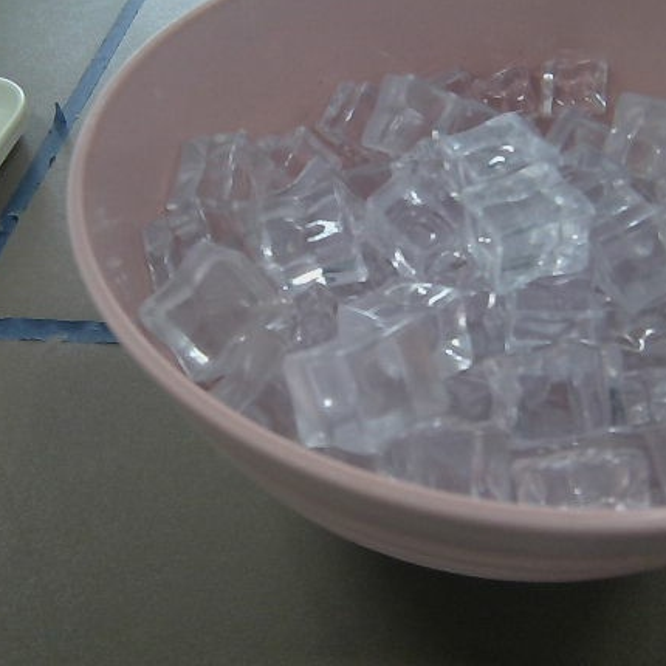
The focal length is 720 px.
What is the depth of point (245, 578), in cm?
19.5
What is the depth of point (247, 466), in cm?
13.2
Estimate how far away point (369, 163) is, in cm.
21.7
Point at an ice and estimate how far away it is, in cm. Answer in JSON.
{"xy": [217, 298], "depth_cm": 16.4}
